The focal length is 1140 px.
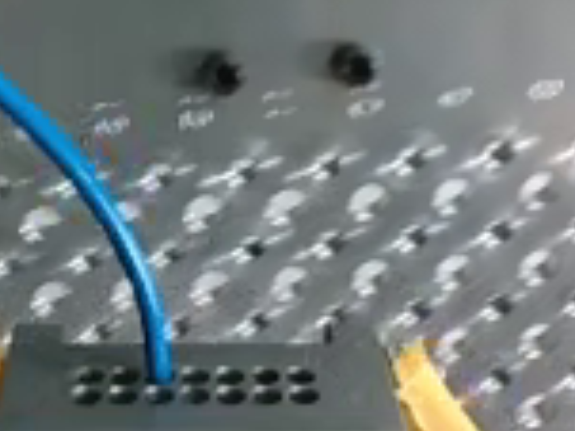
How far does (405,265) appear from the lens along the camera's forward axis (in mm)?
283

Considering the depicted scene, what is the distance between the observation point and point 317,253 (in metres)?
0.281

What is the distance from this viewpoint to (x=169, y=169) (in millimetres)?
271

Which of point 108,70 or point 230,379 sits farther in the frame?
point 108,70

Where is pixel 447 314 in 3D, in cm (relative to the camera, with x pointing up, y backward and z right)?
(-2.5, -28.9, 3.9)

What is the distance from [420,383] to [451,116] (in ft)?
0.497

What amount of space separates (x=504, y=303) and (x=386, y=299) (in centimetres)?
2.9

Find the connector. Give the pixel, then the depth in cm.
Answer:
[196,406], 11.4 cm

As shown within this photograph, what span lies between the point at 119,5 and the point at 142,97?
2.2cm

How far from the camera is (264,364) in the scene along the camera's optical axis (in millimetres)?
122

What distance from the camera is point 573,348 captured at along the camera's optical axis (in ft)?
0.965

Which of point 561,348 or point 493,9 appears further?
point 561,348

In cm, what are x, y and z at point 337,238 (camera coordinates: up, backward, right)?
(-0.6, -28.1, 1.2)

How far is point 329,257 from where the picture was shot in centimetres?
28.1

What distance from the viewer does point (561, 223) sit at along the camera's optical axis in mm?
282

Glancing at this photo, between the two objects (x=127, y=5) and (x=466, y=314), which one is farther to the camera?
(x=466, y=314)

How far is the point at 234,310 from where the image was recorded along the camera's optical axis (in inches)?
11.23

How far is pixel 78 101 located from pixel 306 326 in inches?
3.15
